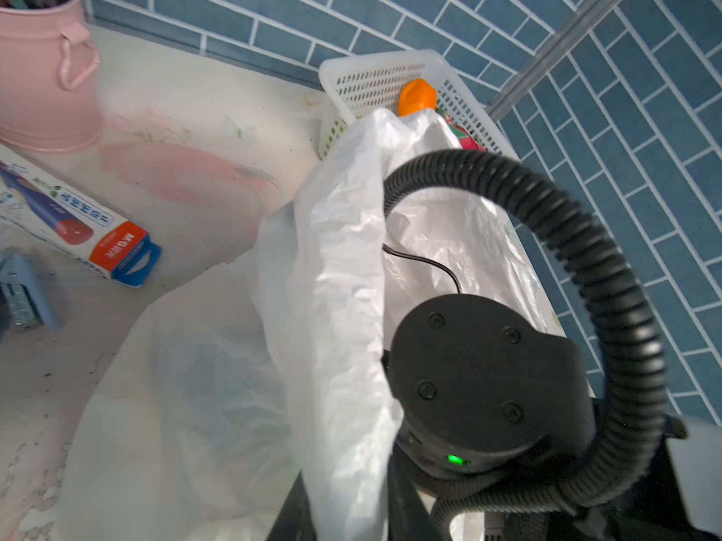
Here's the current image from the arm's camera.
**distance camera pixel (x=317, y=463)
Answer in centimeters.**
6.7 cm, roughly.

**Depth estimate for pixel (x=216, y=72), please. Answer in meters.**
I'd estimate 0.417 m.

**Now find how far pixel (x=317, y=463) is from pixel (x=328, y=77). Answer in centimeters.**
Somewhere around 39.2 cm.

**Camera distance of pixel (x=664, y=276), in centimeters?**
I'd estimate 55.9 cm.

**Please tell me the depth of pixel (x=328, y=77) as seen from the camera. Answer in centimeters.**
Somewhere near 36.7 cm.

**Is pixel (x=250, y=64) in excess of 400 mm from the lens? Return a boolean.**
True

